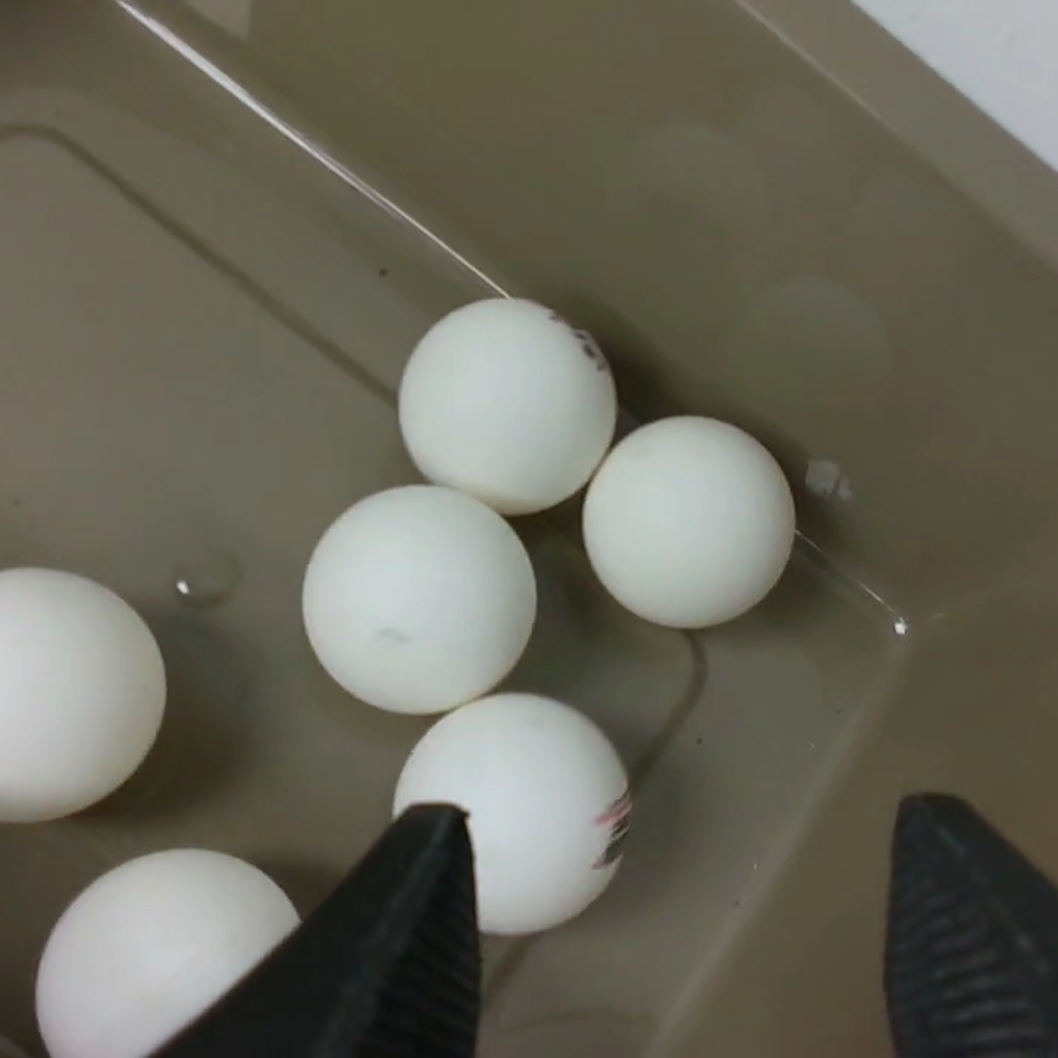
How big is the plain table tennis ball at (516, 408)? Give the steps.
Physical size ≈ 3.9 cm
Edges: (411, 356), (604, 452)
Size in pixels = √((604 − 411)² + (452 − 356)²) = 216 px
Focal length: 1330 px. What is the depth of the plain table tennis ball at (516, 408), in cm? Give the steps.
Distance = focal length × physical size ÷ size in pixels = 1330 × 3.9 ÷ 216 = 24.0 cm
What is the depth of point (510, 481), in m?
0.230
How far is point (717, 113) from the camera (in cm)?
21.9
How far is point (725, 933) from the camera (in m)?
0.250
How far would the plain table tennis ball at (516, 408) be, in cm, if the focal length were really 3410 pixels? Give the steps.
Distance = focal length × physical size ÷ size in pixels = 3410 × 3.9 ÷ 216 = 61.6 cm
